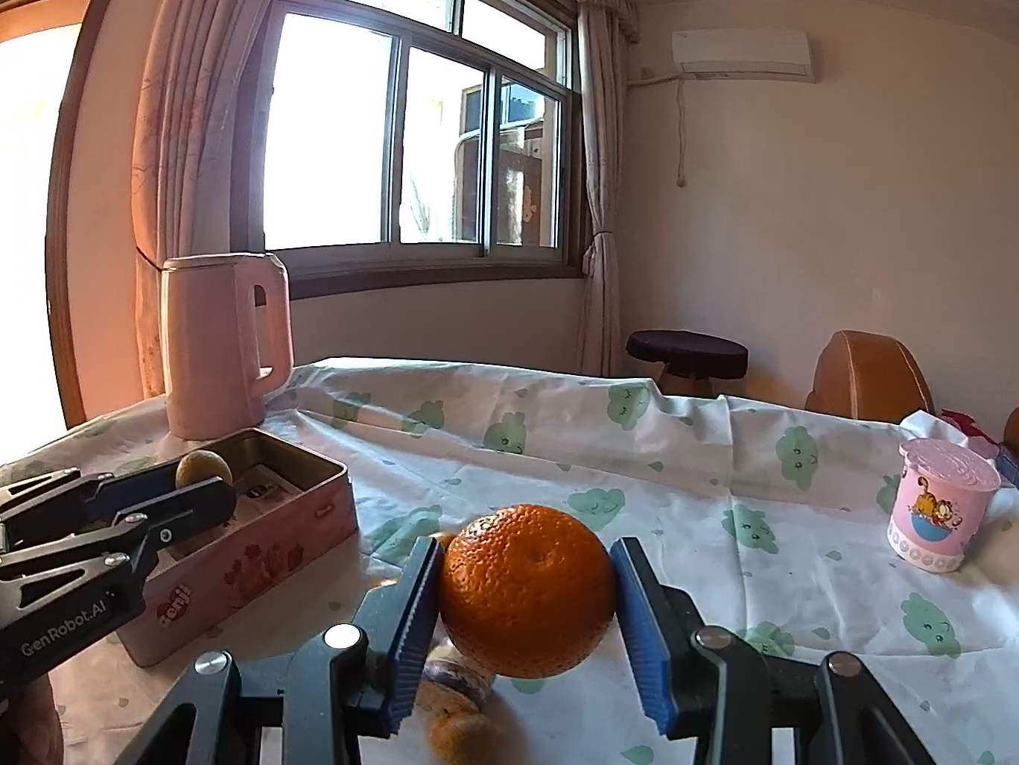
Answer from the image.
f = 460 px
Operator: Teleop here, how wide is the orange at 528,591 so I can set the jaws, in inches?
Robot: around 1.7 inches
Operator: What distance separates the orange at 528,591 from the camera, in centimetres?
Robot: around 9.8 centimetres
